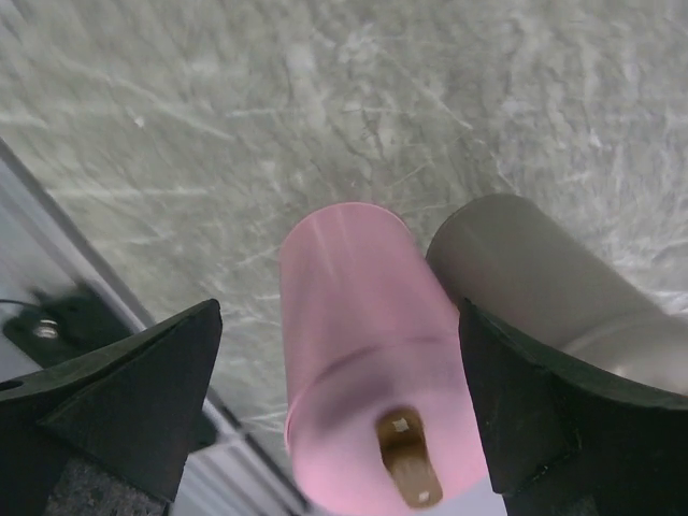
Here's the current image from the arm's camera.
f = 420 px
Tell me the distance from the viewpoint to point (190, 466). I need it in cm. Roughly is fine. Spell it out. Forty-two centimetres.
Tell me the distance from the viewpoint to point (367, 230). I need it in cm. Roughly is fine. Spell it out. Twenty-six centimetres.
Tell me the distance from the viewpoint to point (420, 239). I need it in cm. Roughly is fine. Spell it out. Thirty-two centimetres.
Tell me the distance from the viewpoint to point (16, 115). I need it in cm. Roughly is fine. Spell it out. Twenty-three centimetres.
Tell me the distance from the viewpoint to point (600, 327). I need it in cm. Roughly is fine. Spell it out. Twenty centimetres.
